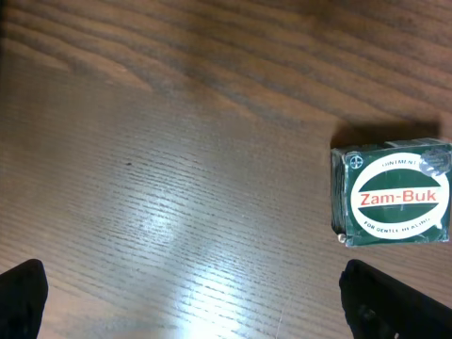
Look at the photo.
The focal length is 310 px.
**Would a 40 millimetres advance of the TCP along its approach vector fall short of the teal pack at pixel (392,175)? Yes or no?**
Yes.

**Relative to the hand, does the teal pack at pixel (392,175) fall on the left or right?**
Right.

